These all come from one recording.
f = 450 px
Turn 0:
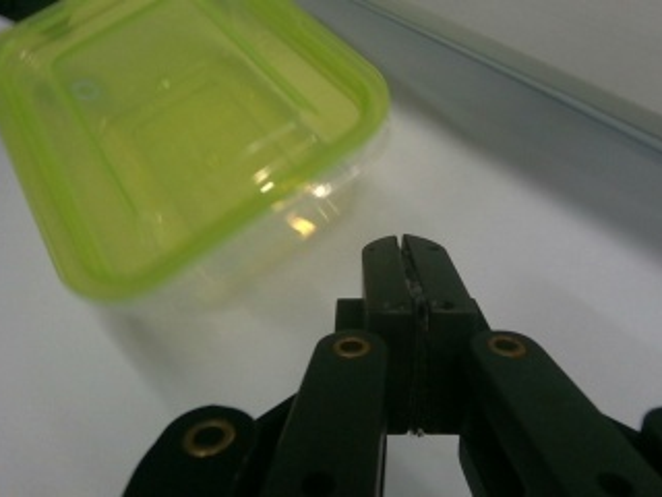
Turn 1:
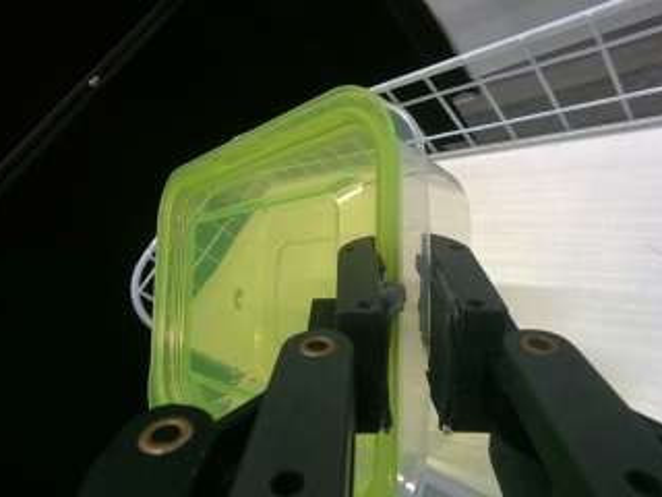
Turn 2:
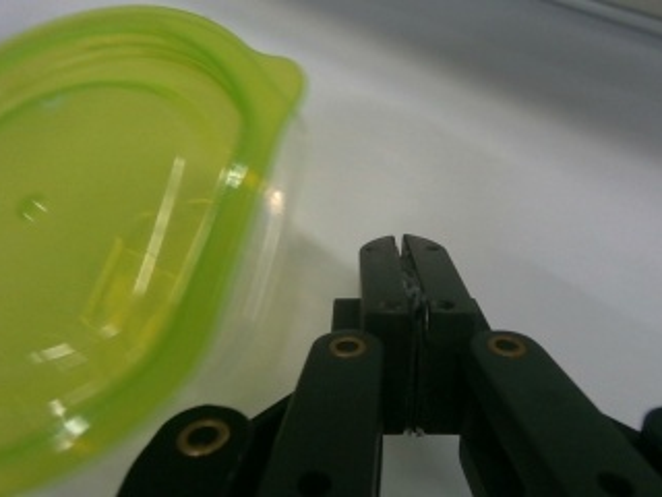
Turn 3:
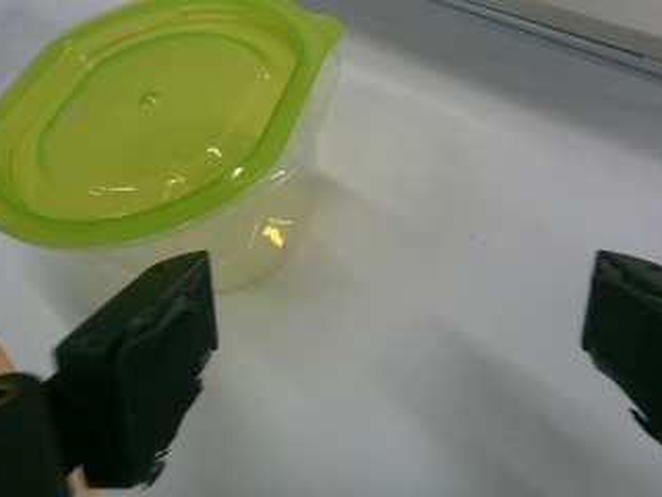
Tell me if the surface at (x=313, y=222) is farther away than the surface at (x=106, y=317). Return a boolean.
true
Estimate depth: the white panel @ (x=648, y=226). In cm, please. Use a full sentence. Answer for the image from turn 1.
Relative to the camera, the white panel @ (x=648, y=226) sits at a depth of 14.4 cm.
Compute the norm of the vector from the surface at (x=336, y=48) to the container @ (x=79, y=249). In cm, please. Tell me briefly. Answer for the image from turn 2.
Straight-line distance, the surface at (x=336, y=48) to the container @ (x=79, y=249): 12.1 cm.
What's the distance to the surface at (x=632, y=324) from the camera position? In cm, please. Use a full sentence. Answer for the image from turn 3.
The distance from the camera to the surface at (x=632, y=324) is 7.5 cm.
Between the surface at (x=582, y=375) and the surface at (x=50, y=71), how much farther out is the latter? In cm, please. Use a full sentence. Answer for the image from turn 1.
Behind the surface at (x=582, y=375), at a greater camera distance, sits the surface at (x=50, y=71), by 95.2 cm.
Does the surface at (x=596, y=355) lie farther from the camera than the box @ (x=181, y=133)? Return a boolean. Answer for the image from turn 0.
false
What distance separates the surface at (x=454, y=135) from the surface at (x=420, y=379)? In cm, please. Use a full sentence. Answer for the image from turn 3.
The Euclidean distance from the surface at (x=454, y=135) to the surface at (x=420, y=379) measures 10.1 cm.
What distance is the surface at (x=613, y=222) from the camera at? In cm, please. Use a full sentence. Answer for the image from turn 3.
The distance from the camera to the surface at (x=613, y=222) is 14.8 cm.
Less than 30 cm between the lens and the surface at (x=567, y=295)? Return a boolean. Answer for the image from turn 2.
true
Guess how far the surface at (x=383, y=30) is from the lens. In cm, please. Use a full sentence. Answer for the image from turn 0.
The distance between the lens and the surface at (x=383, y=30) is 22.2 cm.
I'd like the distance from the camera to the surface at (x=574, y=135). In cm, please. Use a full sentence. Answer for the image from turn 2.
The distance from the camera to the surface at (x=574, y=135) comes out to 13.1 cm.
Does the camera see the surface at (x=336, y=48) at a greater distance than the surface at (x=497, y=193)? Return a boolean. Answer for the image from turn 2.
true
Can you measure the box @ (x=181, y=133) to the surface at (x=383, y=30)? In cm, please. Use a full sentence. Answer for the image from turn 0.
The segment joining the box @ (x=181, y=133) and the surface at (x=383, y=30) has a length of 11.1 cm.
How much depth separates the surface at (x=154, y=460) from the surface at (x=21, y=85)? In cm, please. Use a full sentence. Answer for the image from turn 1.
Depth-wise, the surface at (x=21, y=85) exceeds the surface at (x=154, y=460) by 92.9 cm.
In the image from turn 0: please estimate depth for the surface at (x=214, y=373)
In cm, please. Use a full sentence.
In camera coordinates, the surface at (x=214, y=373) has a depth of 16.2 cm.
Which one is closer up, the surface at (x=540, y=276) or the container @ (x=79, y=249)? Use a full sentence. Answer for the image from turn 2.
Comparing the surface at (x=540, y=276) and the container @ (x=79, y=249), the smaller distance from the camera belongs to the surface at (x=540, y=276).
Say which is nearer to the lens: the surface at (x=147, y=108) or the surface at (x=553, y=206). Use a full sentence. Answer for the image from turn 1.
Of the surface at (x=147, y=108) and the surface at (x=553, y=206), the camera is closer to the surface at (x=553, y=206).
